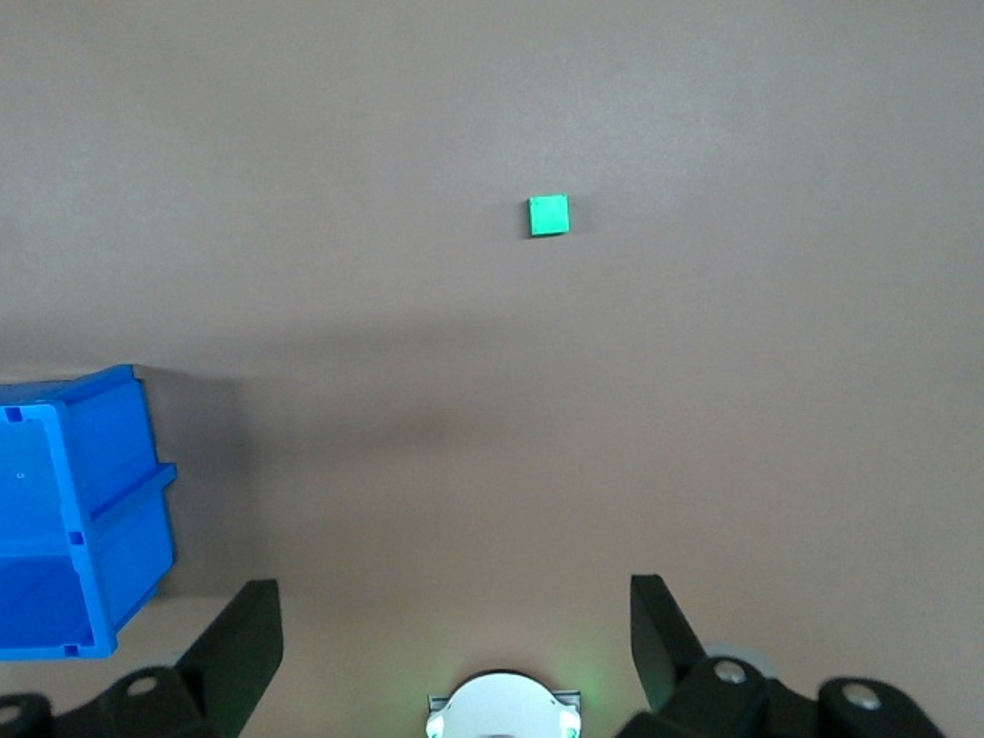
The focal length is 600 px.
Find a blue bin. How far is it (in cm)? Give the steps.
Location: (86, 549)
Edge pixels: (87, 377), (87, 655)
Size in the image = 655 - 377 = 278 px
Real size ≈ 26.3 cm
Depth = focal length × real size / size in the image = 600 × 26.3 / 278 = 56.8 cm
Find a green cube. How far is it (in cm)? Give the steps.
Location: (548, 208)
Edge pixels: (529, 215), (568, 215)
Size in the image = 568 - 529 = 39 px
Real size ≈ 3.6 cm
Depth = focal length × real size / size in the image = 600 × 3.6 / 39 = 55.4 cm
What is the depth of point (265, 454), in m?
0.660
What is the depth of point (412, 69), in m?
0.556
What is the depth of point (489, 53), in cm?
55.0
